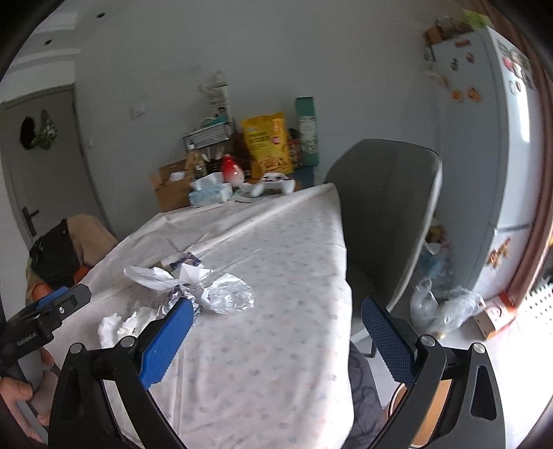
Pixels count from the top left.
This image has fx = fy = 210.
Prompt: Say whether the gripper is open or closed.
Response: The gripper is open.

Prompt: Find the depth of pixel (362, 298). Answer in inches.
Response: ~24.3 in

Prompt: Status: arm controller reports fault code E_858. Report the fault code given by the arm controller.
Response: The arm controller's fault code is E_858.

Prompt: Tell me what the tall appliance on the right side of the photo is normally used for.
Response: Keeping food and drinks cold

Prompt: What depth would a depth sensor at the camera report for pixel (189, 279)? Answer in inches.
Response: ~14.2 in

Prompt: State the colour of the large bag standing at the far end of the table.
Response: The large bag is yellow.

